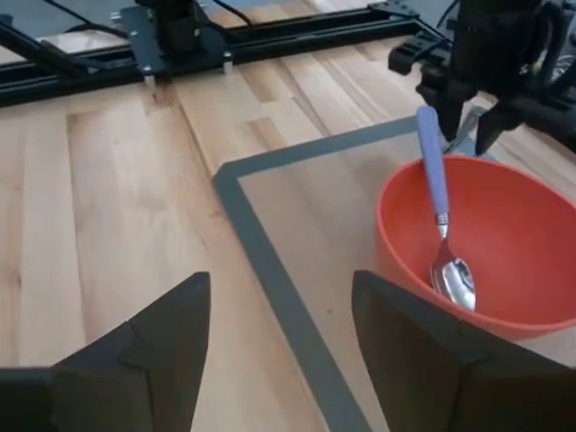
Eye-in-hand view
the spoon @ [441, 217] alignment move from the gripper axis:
right: 135 millimetres, down: 46 millimetres
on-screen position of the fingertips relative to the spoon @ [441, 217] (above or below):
below
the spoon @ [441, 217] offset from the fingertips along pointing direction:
184 millimetres
